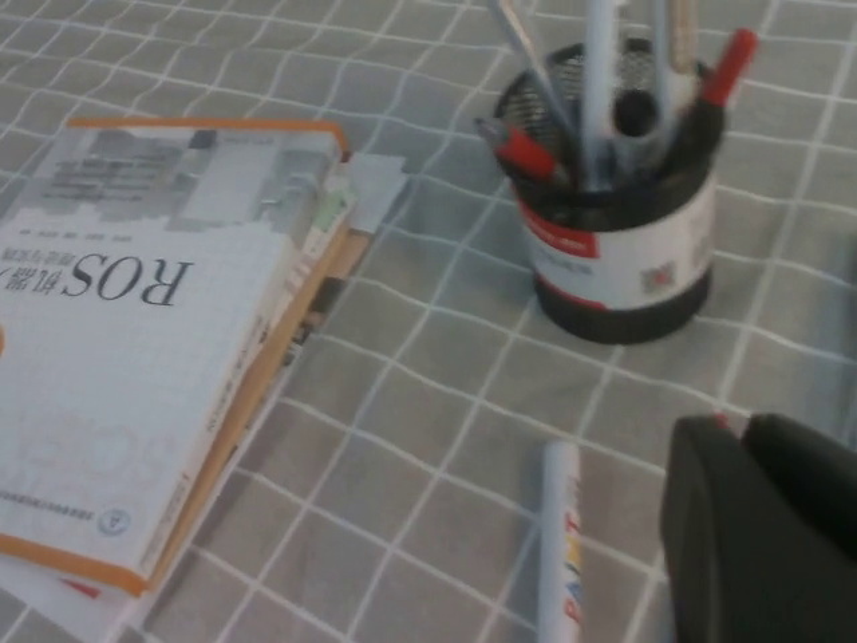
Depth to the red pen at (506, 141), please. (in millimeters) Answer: 303 millimeters
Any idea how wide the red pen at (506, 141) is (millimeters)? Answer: 12 millimeters
